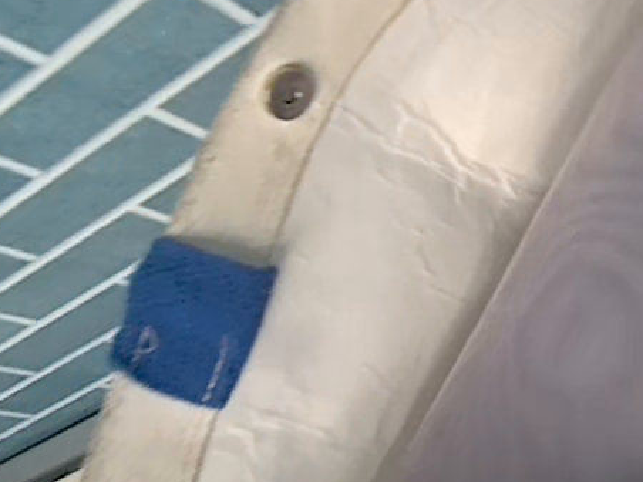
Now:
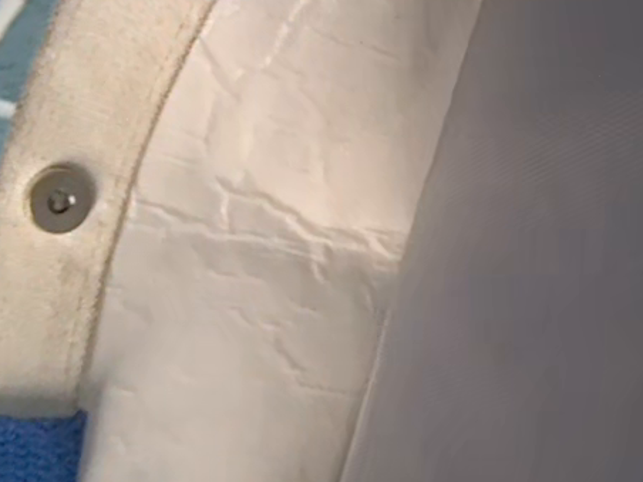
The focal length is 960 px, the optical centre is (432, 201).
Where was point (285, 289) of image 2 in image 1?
[432, 204]
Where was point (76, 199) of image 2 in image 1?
[301, 95]
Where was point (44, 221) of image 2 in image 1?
[274, 107]
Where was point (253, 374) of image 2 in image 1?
[396, 268]
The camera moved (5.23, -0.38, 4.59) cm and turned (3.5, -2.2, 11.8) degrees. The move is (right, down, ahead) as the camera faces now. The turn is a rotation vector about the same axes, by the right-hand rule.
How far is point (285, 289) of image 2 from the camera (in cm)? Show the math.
In image 1: (432, 204)
Lens distortion: small
Corrected for the turn = (432, 204) rotated by (-3.5, 2.2, -11.8) degrees = (475, 258)
Shift in x = 475 - 285 = 190 px
Pixels from centre = 475 - 432 = 43 px
Depth = (focal length * move right - pixels from centre * move ahead) / shift = (960 * 5.23 - 43 * 4.59) / 190 = (5020.8 - 197.37) / 190 = 4823.43 / 190 = 25.4 cm
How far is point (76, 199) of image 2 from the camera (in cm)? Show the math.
In image 1: (301, 95)
Lens distortion: small, but non-square pixels can throw off triangulation
Estimated depth: about 22.0 cm
